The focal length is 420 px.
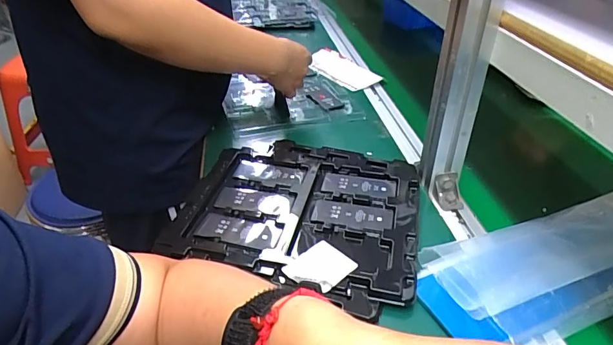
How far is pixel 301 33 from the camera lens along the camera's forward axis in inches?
43.72

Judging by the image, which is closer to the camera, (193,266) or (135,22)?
(193,266)

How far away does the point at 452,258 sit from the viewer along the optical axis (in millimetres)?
448

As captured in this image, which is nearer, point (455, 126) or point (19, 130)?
point (455, 126)

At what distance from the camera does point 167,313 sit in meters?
0.294

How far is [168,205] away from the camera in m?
0.673

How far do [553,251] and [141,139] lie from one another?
0.529 meters

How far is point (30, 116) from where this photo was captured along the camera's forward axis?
1485 millimetres

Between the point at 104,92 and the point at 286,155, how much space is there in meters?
0.245

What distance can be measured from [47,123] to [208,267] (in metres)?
0.440

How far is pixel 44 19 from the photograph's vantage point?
1.542 ft

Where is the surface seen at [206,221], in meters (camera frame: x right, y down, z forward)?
(-0.115, 0.057, 0.487)

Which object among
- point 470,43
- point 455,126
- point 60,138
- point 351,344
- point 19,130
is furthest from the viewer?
point 19,130

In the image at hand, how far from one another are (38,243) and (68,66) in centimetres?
31.9

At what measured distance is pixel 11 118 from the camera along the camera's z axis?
4.896 ft

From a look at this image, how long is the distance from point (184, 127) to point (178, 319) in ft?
1.225

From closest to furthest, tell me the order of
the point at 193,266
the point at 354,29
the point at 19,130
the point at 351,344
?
the point at 351,344 < the point at 193,266 < the point at 354,29 < the point at 19,130

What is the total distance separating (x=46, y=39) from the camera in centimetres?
49.0

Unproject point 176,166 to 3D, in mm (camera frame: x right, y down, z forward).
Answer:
(-200, -9, 648)

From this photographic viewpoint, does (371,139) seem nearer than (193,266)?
No

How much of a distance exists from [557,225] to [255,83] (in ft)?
1.795

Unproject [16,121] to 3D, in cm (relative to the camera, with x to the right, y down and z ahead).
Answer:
(-104.2, -18.2, 151.6)

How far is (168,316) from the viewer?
0.960 ft
